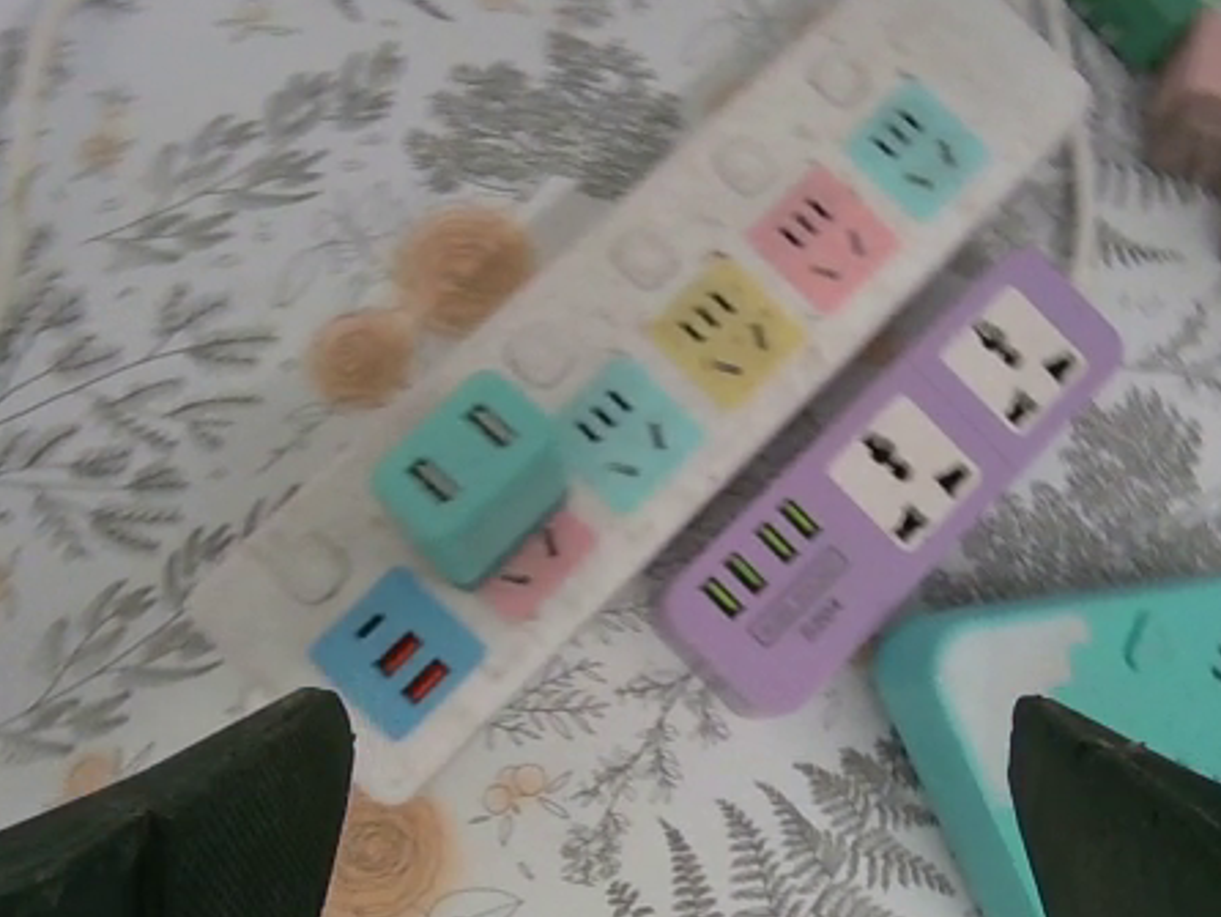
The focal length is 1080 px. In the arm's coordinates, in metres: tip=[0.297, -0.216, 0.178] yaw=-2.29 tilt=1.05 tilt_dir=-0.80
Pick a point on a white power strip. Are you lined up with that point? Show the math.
White power strip: at (732, 179)
Going straight down, the gripper lands at: (598, 744)
Error right in the picture ≈ 0.033 m
Error up in the picture ≈ 0.161 m
Picture right, in the arm's axes = (cos(yaw), sin(yaw)) = (cos(-2.29), sin(-2.29)) = (-0.659, -0.752)
Picture up, in the arm's axes = (-sin(yaw), cos(yaw)) = (0.752, -0.659)
Move = error right · picture right + error up · picture up = 0.033 · (-0.659, -0.752) + 0.161 · (0.752, -0.659) = (0.099, -0.131) m
Target = tip + move = (0.297, -0.216) + (0.099, -0.131) = (0.396, -0.347) m
Distance to move = √(0.099² + (-0.131)²) = 0.164 m
Lined up (within 0.02 m)? 0.164 ≥ 0.02, so no
